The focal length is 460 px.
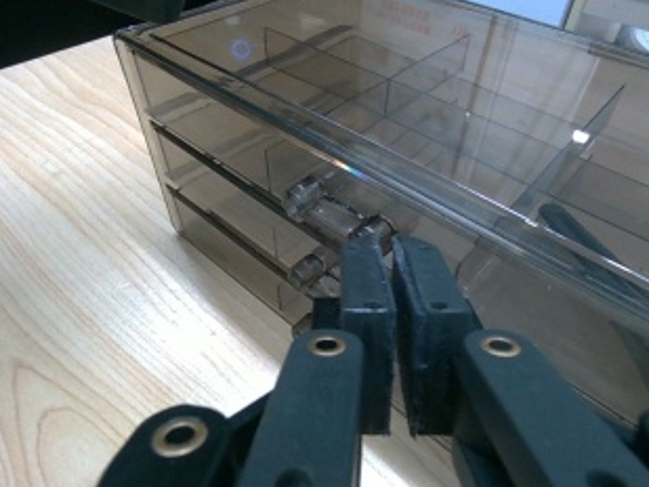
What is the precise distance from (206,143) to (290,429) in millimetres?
135

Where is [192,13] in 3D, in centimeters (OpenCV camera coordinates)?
(-5.3, -9.2, 18.4)

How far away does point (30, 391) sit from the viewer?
18.8 centimetres

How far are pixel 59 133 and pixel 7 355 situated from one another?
0.572 ft

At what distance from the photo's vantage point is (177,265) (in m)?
0.23

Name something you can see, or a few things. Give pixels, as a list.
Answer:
- small clear drawer handles (320, 210)

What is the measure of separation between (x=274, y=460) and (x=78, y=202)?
25.9cm

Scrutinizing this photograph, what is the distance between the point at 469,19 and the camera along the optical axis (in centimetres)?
20.4

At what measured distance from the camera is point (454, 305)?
75 mm

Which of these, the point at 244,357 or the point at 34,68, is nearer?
the point at 244,357

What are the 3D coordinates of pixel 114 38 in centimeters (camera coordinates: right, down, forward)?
(-7.8, -7.6, 17.3)

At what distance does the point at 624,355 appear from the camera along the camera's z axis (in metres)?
0.08

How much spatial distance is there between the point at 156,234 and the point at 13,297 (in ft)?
0.23

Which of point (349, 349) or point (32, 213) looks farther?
point (32, 213)

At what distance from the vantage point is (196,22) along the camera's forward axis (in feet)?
0.61

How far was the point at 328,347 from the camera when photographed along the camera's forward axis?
0.07 meters

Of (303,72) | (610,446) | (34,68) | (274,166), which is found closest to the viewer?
(610,446)

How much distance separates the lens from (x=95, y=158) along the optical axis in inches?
11.64
